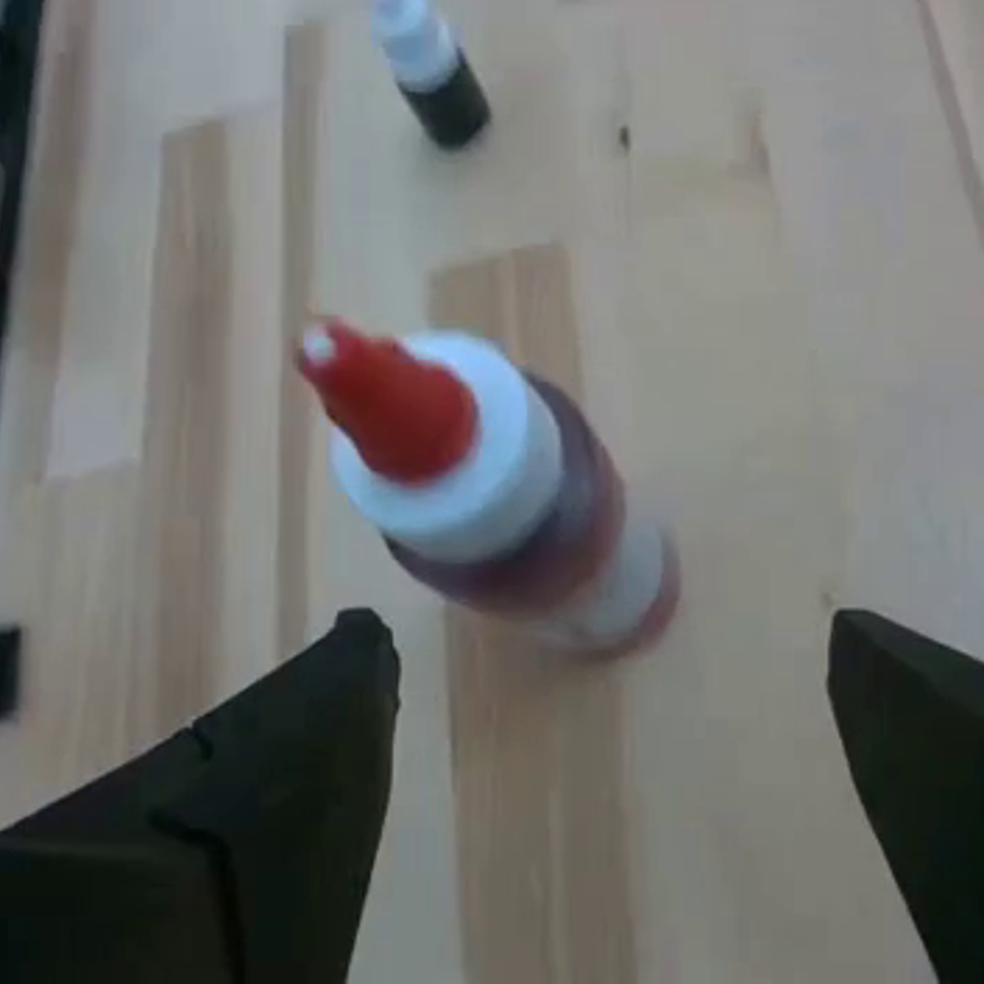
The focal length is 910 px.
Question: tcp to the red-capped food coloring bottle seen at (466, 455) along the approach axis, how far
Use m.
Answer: 0.012m

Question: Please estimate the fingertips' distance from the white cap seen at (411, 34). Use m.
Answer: 0.166m

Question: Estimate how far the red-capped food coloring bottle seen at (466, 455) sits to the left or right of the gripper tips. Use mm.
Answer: left 18mm

